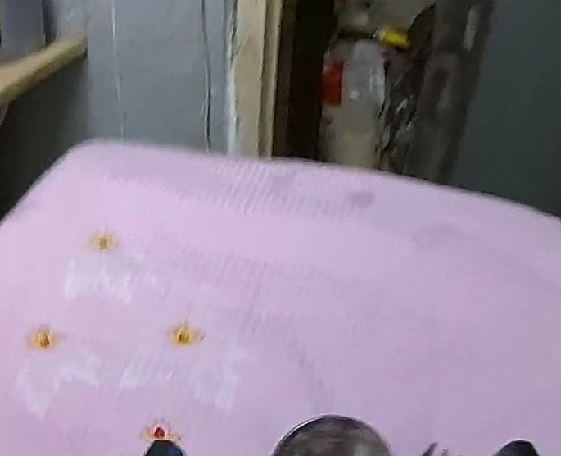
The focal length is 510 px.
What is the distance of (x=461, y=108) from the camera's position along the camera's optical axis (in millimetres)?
979

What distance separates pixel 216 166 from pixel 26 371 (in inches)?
6.59

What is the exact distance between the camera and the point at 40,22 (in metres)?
0.561

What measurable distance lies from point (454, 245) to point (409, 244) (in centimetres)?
2.6

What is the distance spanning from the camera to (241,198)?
284 millimetres

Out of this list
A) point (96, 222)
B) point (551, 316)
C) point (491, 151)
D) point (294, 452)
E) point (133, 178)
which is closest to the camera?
point (294, 452)

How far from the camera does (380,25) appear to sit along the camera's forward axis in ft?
5.637

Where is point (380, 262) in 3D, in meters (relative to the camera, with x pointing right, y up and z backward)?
(0.050, -0.017, -0.250)

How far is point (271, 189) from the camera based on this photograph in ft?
0.955

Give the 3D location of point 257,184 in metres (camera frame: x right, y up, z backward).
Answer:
(-0.014, 0.025, -0.295)

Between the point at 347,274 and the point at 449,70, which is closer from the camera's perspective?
the point at 347,274

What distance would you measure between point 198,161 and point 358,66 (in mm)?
1244

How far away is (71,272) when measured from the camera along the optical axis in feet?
0.769

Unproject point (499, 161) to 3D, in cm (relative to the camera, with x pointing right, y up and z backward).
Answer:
(44.6, 15.1, -96.8)

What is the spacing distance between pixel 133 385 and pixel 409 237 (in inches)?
6.27

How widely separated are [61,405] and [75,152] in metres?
0.193

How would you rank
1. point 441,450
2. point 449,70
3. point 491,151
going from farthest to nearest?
point 449,70 → point 491,151 → point 441,450

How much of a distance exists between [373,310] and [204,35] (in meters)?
0.489

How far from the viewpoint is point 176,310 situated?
0.727 feet

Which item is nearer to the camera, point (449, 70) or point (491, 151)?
point (491, 151)

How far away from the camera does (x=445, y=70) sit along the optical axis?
113.3cm

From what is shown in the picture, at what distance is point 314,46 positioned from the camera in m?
1.332

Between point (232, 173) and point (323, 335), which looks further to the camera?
point (232, 173)
